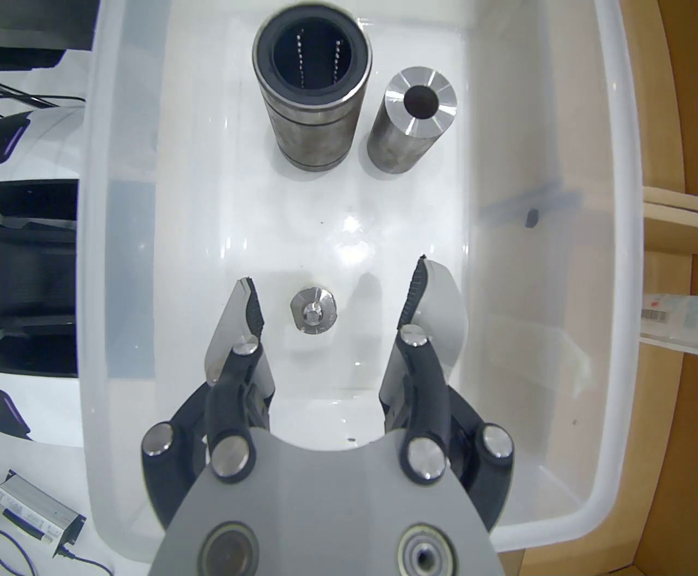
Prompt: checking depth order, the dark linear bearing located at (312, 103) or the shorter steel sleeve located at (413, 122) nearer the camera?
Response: the dark linear bearing

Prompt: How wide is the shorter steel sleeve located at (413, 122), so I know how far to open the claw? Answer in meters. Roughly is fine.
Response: 0.04 m

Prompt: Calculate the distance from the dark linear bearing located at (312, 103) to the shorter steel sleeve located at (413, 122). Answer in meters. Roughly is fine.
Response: 0.05 m

